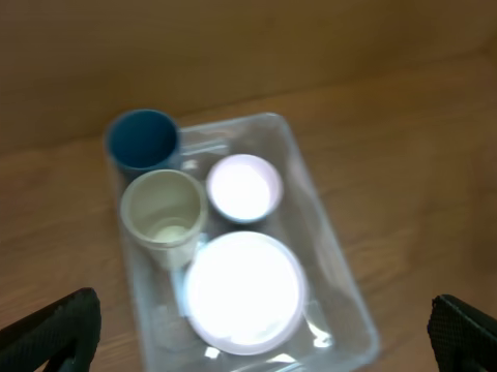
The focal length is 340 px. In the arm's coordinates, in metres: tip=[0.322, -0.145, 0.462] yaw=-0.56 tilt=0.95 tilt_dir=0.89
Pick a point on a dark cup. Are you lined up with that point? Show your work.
Dark cup: at (143, 137)
Spot straight below the gripper: (217, 352)
Gap right in the picture ≈ -0.127 m
Gap up in the picture ≈ 0.267 m
Picture right, in the arm's axes = (cos(yaw), sin(yaw)) = (cos(-0.56), sin(-0.56)) = (0.847, -0.531)
Picture up, in the arm's axes = (-sin(yaw), cos(yaw)) = (0.531, 0.847)
Move = gap right * picture right + gap up * picture up = -0.127 * (0.847, -0.531) + 0.267 * (0.531, 0.847) = (0.034, 0.294) m
Target = tip + move = (0.322, -0.145) + (0.034, 0.294) = (0.356, 0.149) m
Length of the move = sqrt(0.034^2 + 0.294^2) = 0.296 m
Lined up (within 0.02 m)? 0.296 >= 0.02, so no
